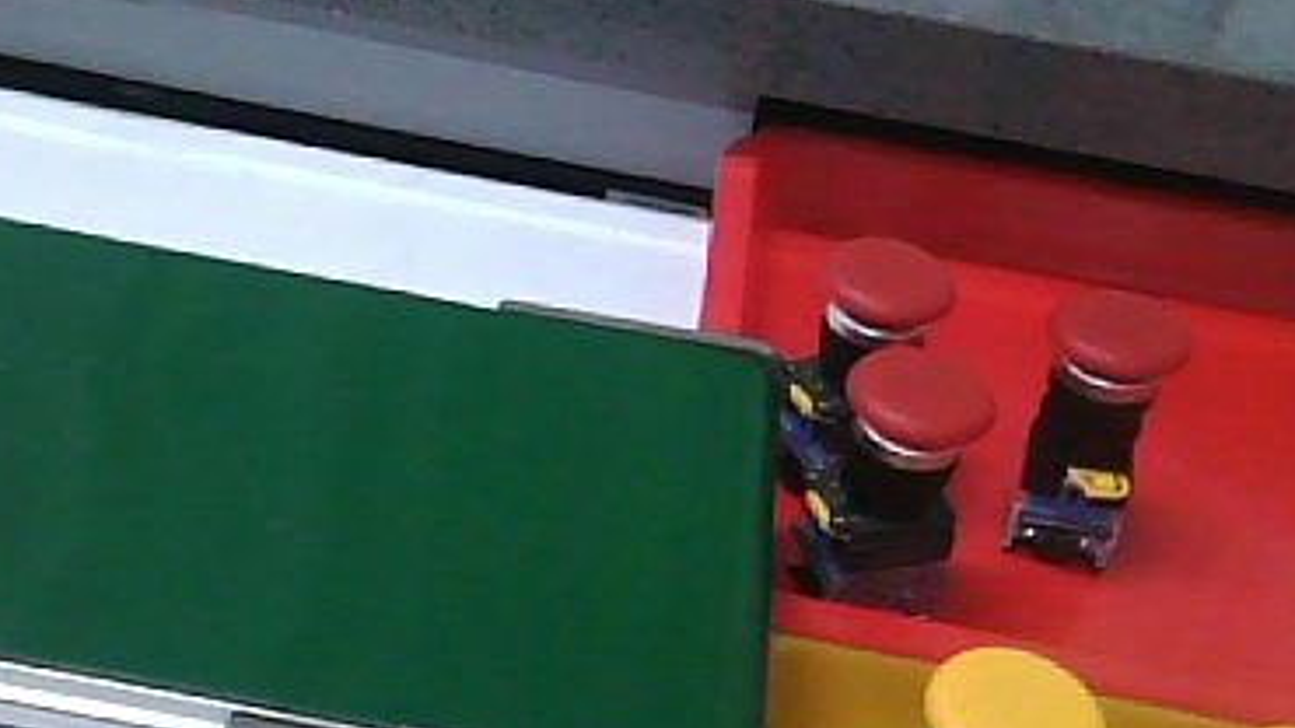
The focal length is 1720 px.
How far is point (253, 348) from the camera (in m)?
0.434
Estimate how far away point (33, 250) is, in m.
0.452
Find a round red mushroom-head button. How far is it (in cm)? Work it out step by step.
Position in the image: (1121, 334)
Endpoints: (1058, 337), (1188, 337)
Span in pixels = 1188 - 1058 = 130 px
Physical span: about 3.4 cm
Distance = focal length * physical span / span in pixels = 1720 * 3.4 / 130 = 45.0 cm
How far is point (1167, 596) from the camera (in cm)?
50.5
